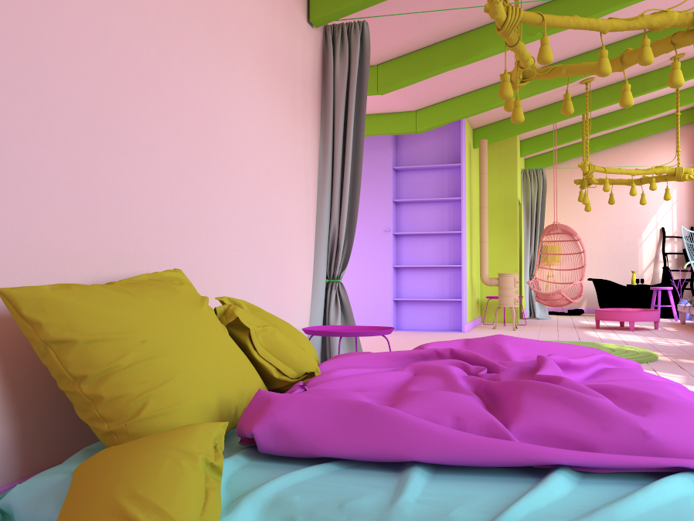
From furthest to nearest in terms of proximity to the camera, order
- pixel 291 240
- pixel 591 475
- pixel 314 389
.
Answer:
pixel 291 240 → pixel 314 389 → pixel 591 475

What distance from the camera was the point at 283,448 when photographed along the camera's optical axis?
2.06 metres

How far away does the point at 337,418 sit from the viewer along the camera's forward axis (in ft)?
6.72

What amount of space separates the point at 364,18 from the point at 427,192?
169 inches

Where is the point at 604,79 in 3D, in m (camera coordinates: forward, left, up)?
(9.74, -3.66, 2.58)

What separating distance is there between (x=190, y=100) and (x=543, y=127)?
31.4ft

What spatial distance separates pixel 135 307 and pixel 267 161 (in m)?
2.22

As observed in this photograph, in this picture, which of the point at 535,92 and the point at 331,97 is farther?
the point at 535,92

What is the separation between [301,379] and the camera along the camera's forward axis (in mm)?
2800

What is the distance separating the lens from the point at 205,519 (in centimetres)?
167

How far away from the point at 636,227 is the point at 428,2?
969cm

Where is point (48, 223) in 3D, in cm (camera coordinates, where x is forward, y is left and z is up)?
(244, 106, 13)

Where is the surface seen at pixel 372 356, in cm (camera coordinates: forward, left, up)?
(306, -12, -43)

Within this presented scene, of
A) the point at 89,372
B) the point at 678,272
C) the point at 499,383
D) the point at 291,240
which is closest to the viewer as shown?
the point at 89,372

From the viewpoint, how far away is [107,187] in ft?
9.07

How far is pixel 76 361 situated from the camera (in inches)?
81.4

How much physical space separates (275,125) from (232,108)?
0.62m

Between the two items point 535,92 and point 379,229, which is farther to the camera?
point 379,229

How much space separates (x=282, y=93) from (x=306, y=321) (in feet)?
5.29

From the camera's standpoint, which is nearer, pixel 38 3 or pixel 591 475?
pixel 591 475

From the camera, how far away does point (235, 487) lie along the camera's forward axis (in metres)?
1.90

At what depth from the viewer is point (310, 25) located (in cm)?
510

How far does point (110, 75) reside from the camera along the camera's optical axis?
9.17 feet
